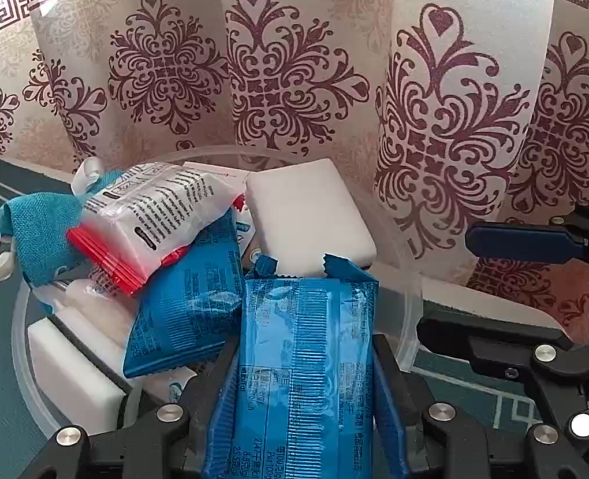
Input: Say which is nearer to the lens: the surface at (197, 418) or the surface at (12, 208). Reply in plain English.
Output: When the surface at (197, 418) and the surface at (12, 208) are compared by distance to the camera, the closer is the surface at (197, 418).
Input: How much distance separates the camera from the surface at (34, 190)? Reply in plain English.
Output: The camera's distance to the surface at (34, 190) comes out to 282 mm.
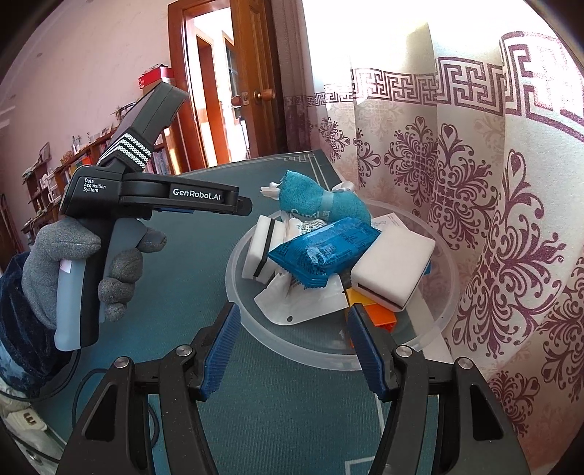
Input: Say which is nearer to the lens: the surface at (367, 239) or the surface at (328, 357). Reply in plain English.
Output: When the surface at (367, 239) and the surface at (328, 357) are compared by distance to the camera, the closer is the surface at (328, 357).
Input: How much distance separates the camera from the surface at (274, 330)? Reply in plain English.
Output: The camera's distance to the surface at (274, 330) comes out to 184 mm.
